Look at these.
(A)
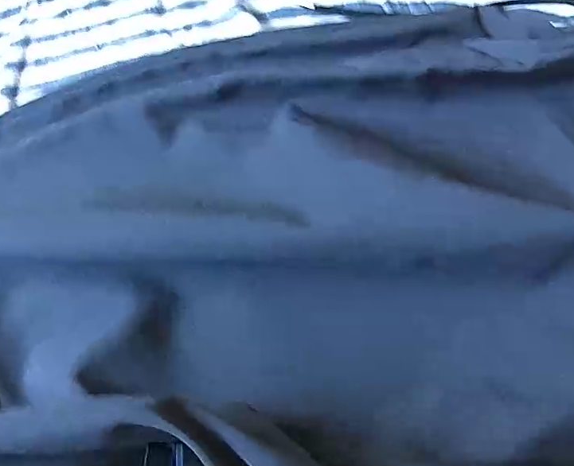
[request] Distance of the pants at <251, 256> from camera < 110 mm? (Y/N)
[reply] N
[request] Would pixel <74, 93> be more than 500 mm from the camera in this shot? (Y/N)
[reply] N
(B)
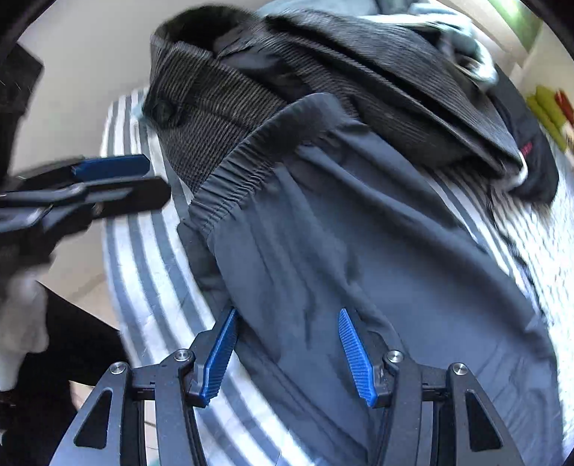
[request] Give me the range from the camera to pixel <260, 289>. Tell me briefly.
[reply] Roughly 114 mm.
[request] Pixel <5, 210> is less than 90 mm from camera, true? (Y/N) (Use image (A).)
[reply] N
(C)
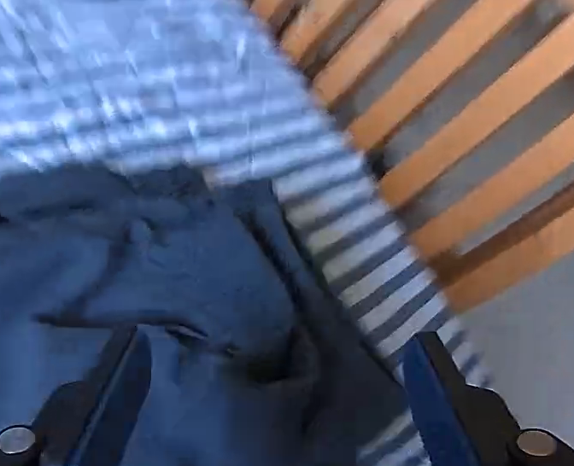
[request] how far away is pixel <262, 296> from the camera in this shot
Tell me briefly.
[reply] 311 mm, roughly.
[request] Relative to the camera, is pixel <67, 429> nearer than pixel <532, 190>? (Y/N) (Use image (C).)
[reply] Y
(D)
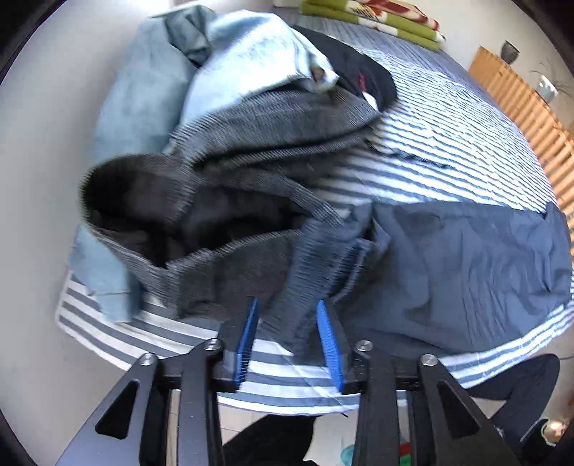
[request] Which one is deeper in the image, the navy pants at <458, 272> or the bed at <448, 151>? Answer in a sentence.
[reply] The bed is further.
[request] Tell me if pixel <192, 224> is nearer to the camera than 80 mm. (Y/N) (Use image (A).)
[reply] N
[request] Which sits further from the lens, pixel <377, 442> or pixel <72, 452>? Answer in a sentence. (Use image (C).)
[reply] My answer is pixel <377, 442>.
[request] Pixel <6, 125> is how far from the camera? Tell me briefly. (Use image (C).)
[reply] About 306 mm from the camera.
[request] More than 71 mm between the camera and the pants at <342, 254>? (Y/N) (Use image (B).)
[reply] Y
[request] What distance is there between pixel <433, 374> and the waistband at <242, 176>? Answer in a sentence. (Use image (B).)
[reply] They're about 131 mm apart.
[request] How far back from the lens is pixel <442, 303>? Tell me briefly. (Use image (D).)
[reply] Looks like 230 mm.
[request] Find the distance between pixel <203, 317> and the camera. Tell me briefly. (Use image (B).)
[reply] Somewhere near 126 mm.
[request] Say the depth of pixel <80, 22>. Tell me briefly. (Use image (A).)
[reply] Close to 258 mm.
